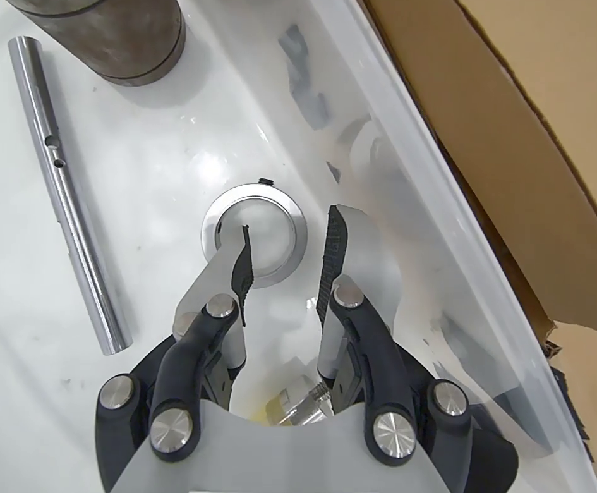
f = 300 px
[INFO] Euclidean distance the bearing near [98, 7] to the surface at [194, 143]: 66 mm.
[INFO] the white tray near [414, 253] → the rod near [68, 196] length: 154 mm.
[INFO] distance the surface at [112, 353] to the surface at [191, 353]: 99 mm.
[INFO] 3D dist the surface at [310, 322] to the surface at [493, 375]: 92 mm.
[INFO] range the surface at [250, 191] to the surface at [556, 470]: 149 mm.
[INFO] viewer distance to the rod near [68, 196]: 140 mm.
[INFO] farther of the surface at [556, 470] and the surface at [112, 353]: The surface at [112, 353].
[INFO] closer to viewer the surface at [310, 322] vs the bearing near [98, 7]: The bearing near [98, 7].
